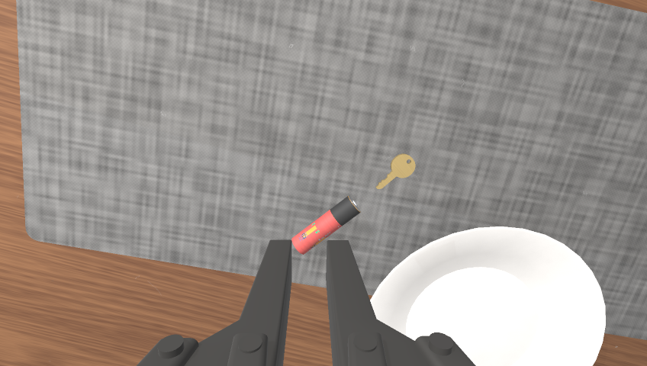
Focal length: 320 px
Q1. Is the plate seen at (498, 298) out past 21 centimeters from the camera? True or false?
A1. True.

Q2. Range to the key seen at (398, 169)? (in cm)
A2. 28.3 centimeters.

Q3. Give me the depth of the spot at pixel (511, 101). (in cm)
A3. 27.2 centimeters.

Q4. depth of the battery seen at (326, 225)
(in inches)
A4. 11.0 inches.

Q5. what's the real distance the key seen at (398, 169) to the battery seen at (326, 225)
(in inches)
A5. 3.2 inches.

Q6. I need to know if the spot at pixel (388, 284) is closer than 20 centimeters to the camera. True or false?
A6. False.

